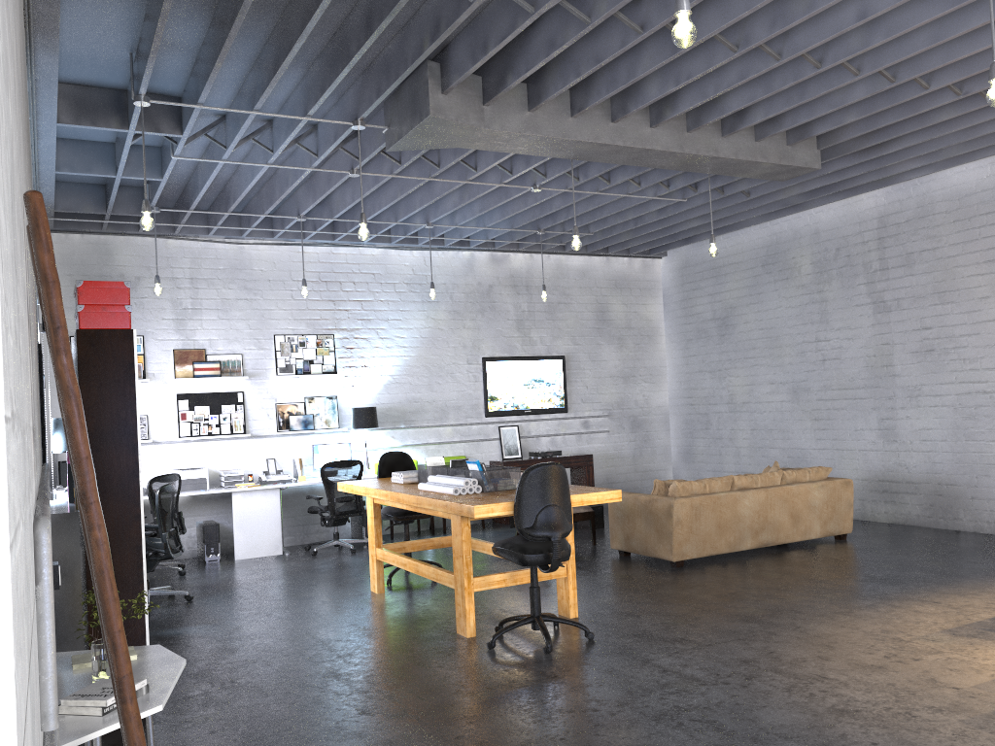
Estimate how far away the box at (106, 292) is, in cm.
467.7
